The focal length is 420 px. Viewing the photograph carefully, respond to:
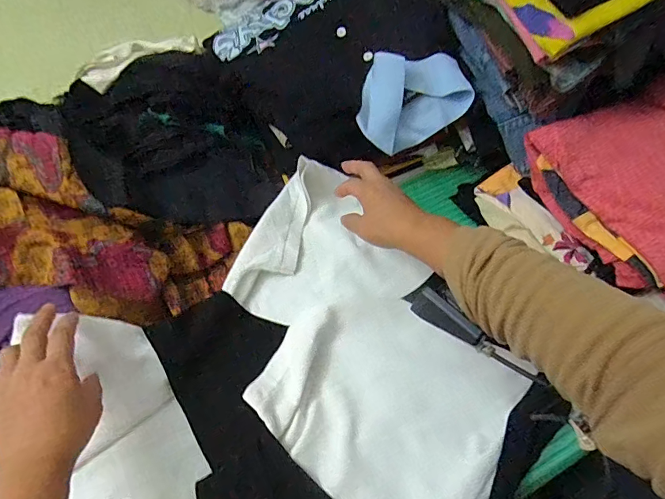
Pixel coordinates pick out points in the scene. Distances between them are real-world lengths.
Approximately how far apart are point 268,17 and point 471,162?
1.215 feet

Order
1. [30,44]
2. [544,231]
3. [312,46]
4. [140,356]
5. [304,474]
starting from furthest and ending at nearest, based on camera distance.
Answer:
[30,44]
[312,46]
[544,231]
[140,356]
[304,474]

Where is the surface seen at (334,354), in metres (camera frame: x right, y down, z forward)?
(0.003, 0.121, 0.488)

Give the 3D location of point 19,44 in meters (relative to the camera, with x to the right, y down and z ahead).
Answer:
(-0.658, -0.432, 0.916)

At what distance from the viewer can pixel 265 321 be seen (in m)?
0.519

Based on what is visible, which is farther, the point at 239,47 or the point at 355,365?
the point at 239,47

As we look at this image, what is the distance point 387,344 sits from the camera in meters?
0.495

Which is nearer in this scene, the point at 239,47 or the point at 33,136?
the point at 33,136

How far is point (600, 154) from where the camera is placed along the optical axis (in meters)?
0.495

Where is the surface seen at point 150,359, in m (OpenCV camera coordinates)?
(-0.196, 0.119, 0.463)

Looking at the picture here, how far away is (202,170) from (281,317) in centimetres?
23.2

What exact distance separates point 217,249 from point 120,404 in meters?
0.204

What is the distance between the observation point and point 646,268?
1.475 feet

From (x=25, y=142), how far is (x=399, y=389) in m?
0.502

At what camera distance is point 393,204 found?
1.429ft

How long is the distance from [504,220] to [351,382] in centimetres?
29.2

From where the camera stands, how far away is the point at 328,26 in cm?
59.6

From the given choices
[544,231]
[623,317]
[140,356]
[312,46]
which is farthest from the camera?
[312,46]

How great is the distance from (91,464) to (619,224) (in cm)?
61.8

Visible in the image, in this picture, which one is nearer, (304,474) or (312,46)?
(304,474)

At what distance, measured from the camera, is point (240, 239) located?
55.8cm

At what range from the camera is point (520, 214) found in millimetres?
542

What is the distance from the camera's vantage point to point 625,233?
1.525 ft
